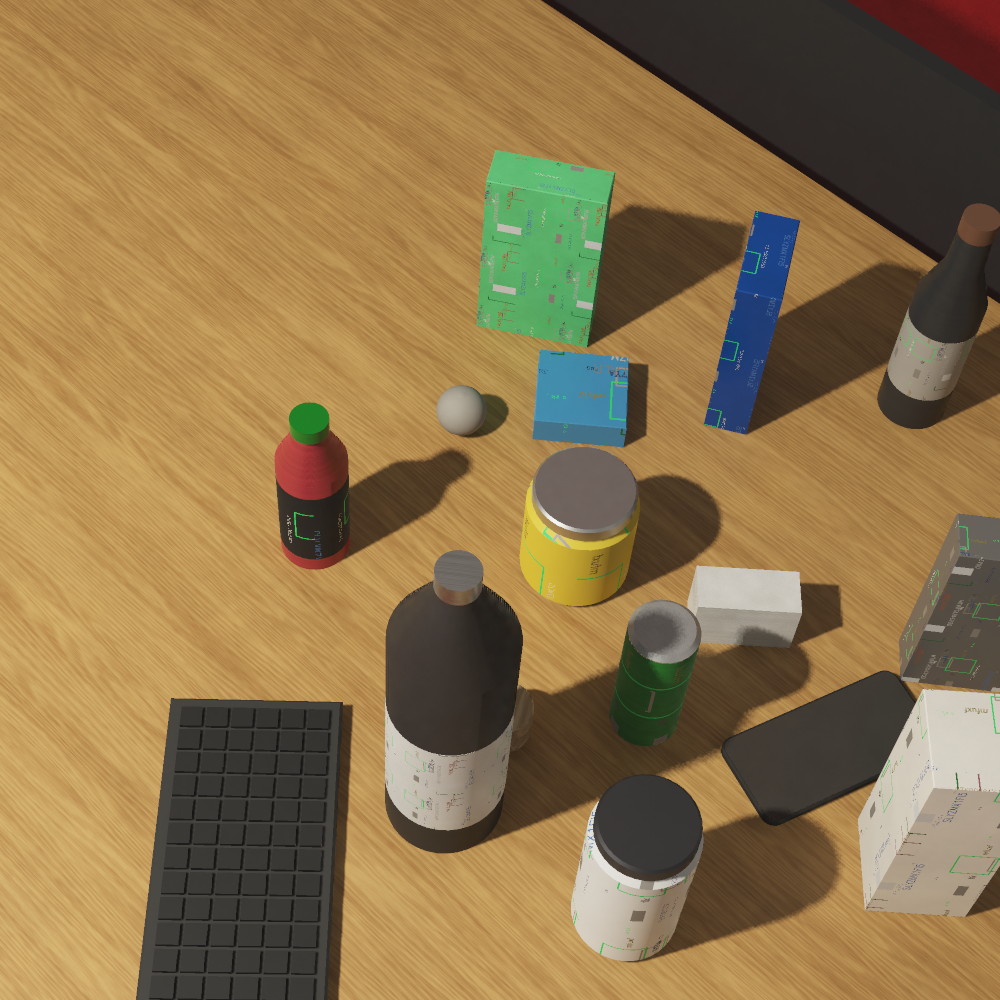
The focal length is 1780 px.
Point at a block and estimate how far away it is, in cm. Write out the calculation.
Pixel: (746, 605)
Endpoints: (688, 603), (801, 610)
Size in the image = sqrt((801 - 688)**2 + (610 - 603)**2) = 113 px
Physical size ~ 8.7 cm
Distance = focal length * physical size / size in the image = 1780 * 8.7 / 113 = 137.0 cm
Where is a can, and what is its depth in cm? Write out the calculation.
Pixel: (654, 672)
Endpoints: (619, 664), (688, 681)
Size in the image = sqrt((688 - 619)**2 + (681 - 664)**2) = 71 px
Physical size ~ 5.2 cm
Distance = focal length * physical size / size in the image = 1780 * 5.2 / 71 = 130.4 cm
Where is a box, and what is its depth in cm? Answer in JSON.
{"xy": [935, 809], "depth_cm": 115.8}
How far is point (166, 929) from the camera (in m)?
1.242
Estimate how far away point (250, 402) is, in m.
1.536
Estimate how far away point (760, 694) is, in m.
1.396
